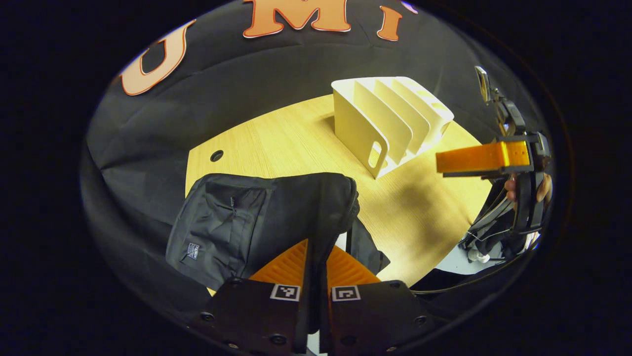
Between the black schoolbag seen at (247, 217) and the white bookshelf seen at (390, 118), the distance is 14 inches.
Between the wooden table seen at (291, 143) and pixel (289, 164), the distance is 3 inches.
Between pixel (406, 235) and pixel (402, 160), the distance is 8 inches.
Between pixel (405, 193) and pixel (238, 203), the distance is 14 inches.
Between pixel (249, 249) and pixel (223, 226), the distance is 3 inches.
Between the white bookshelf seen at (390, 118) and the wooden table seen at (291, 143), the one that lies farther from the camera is the wooden table.
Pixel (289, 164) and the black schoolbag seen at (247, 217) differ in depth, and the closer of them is the black schoolbag seen at (247, 217).
